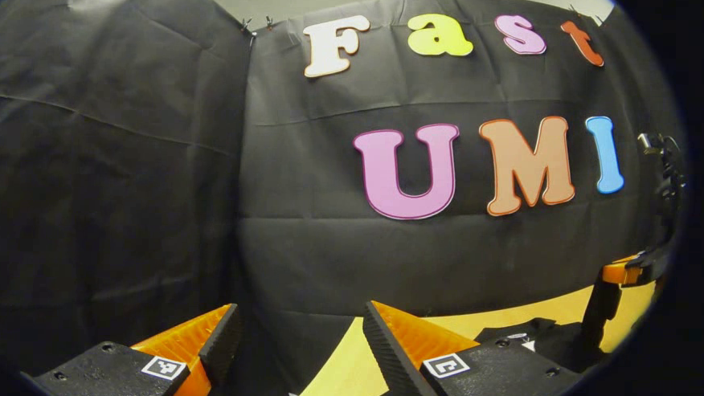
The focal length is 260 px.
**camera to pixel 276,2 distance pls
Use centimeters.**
I'd estimate 139.1 cm.

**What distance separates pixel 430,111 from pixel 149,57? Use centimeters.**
About 79.0 cm.

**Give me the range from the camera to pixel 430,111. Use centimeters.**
About 70.2 cm.

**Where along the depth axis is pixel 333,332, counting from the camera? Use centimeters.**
I'd estimate 72.5 cm.

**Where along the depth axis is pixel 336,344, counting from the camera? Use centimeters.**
That's 71.9 cm.

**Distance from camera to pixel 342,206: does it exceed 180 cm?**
No.

